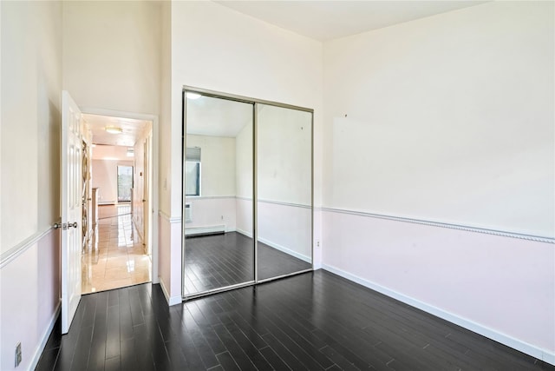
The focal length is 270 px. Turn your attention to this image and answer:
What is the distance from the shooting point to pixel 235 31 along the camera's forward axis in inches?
125

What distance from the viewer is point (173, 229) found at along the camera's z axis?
285 centimetres

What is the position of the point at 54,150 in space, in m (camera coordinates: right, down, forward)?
(-2.11, -0.33, 2.53)

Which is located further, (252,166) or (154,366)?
(252,166)

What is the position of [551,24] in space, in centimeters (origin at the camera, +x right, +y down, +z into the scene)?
(200, -117, 196)

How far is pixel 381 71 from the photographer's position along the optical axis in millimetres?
3080

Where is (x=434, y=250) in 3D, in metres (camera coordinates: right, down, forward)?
(1.54, 0.64, 2.64)

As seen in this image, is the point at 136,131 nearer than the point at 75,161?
No

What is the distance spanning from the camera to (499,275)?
221 cm

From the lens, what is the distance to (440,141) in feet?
8.44

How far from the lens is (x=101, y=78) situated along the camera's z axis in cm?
314

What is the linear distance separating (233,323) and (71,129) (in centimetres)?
229

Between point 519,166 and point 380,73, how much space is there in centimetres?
168

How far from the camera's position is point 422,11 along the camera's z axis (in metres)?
2.60

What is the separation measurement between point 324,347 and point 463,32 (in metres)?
2.96

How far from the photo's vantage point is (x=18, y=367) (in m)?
1.61

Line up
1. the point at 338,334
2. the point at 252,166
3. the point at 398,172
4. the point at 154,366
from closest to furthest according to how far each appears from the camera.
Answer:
the point at 154,366 < the point at 338,334 < the point at 398,172 < the point at 252,166

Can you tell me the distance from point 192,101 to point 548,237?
11.1 ft

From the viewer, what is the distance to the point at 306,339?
2234 millimetres

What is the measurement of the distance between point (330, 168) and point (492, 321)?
2.30 meters

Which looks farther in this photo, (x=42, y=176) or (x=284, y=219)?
(x=284, y=219)

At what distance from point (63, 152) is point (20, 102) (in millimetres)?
647

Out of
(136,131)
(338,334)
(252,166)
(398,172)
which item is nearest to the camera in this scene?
(338,334)
